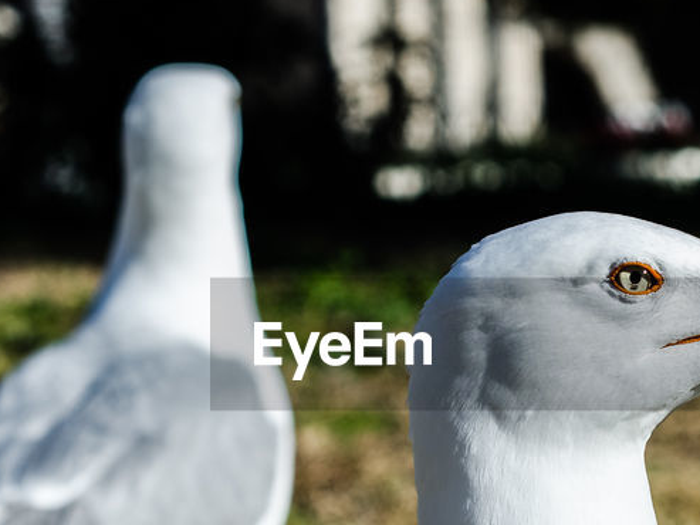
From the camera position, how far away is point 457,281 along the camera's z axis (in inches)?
69.9

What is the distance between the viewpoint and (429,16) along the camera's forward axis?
68.9 feet

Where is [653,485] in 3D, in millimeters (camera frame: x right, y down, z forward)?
(863, 635, 5044)

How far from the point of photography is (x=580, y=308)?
1.76 metres

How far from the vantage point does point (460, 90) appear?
21.9m

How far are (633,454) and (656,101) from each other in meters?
25.0

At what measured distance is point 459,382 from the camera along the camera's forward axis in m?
1.76

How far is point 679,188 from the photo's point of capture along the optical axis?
34.9 feet

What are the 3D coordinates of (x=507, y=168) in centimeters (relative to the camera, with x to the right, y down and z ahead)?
(108, -64, 1225)

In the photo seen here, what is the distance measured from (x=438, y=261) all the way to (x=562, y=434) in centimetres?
682

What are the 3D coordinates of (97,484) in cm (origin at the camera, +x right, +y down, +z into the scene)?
(-42, 37, 302)

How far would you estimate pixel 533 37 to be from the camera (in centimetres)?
2442

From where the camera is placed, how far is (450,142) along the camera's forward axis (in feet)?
45.0

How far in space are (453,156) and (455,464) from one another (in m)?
10.9

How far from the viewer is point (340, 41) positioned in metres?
17.6

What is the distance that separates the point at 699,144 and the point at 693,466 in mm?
14136
